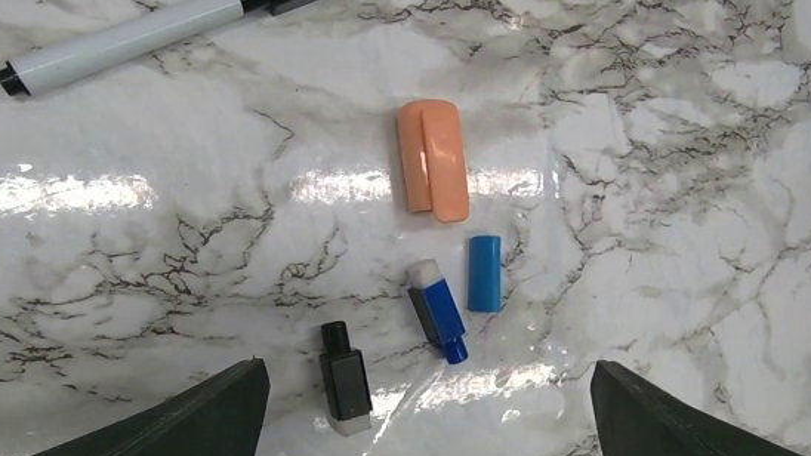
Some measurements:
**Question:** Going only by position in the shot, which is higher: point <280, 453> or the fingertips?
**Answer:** the fingertips

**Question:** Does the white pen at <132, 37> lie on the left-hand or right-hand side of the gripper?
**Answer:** left

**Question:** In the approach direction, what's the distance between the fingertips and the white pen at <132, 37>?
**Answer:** approximately 92 mm

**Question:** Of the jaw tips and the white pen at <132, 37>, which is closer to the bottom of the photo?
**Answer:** the jaw tips

